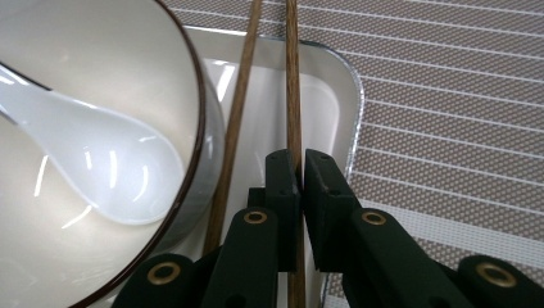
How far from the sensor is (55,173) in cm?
13.1

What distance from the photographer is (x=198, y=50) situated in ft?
0.516

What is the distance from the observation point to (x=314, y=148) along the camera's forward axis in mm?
140

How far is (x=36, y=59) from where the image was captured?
0.361 feet

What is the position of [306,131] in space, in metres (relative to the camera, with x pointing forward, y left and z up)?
(0.143, -0.017, 0.012)

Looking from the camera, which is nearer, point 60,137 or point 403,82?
point 60,137

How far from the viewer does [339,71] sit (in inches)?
5.27

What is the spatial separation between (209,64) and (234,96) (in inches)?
1.03

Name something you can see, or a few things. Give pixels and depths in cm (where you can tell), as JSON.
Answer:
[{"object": "tray", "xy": [334, 82], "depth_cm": 14.1}, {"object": "bowl", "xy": [191, 116]}]

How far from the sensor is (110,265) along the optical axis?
4.68 inches

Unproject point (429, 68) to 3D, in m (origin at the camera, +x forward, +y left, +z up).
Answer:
(0.143, -0.081, 0.044)

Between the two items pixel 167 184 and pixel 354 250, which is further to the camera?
pixel 167 184

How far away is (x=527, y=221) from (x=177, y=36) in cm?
16.2

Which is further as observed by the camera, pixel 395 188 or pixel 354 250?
pixel 395 188

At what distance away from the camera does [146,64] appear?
0.123m

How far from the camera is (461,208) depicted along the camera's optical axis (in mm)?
126

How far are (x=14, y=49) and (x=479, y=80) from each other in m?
0.206

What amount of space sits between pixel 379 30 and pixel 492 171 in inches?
3.57
